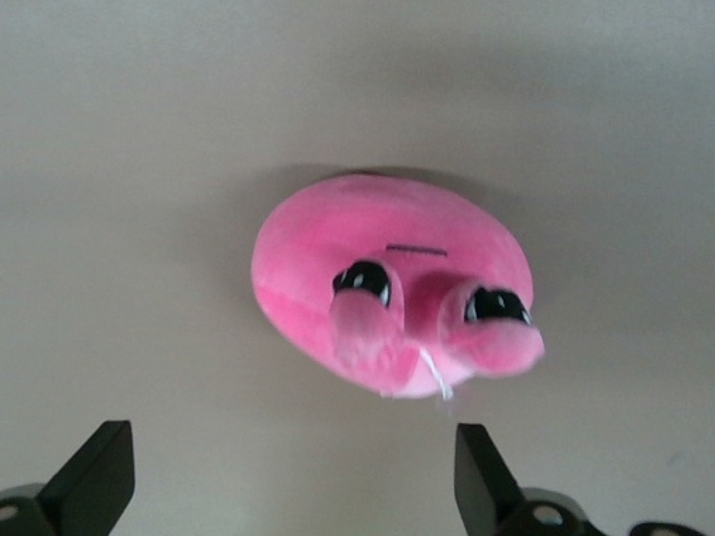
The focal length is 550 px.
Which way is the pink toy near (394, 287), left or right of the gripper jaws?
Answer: right
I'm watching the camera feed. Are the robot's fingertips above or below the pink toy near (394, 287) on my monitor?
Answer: below
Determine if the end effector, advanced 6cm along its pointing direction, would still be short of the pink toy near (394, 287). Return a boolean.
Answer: true
